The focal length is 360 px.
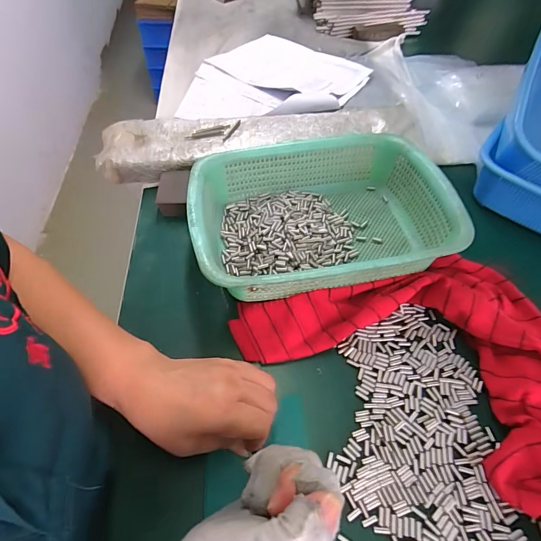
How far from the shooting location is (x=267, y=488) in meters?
0.227

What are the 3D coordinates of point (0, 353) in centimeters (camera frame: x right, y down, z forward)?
(-13.7, 4.2, 18.3)

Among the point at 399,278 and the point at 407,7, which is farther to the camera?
the point at 407,7

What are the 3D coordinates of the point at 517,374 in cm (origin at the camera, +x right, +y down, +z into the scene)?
(23.9, 10.0, 35.0)

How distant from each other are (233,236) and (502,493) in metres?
0.371

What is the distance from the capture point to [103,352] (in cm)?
30.8

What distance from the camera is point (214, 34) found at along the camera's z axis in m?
0.840

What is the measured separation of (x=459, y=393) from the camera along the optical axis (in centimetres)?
36.2

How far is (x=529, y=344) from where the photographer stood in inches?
13.76

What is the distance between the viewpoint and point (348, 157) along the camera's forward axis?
0.506 metres

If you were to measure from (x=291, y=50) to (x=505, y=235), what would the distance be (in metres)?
0.605

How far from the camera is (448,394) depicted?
36.0cm

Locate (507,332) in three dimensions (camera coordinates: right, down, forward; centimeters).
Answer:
(23.8, 6.3, 36.3)

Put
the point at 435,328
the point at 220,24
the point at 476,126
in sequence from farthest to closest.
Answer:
the point at 220,24 > the point at 476,126 > the point at 435,328

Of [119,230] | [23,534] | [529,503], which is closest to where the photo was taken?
[23,534]

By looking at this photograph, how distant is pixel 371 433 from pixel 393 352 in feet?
0.296

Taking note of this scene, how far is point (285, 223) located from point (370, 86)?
1.515ft

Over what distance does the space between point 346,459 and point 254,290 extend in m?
0.180

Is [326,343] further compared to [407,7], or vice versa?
[407,7]

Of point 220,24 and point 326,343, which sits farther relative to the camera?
point 220,24

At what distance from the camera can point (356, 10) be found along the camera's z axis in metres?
0.908

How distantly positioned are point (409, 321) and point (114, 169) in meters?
0.438

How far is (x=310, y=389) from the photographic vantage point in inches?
14.22
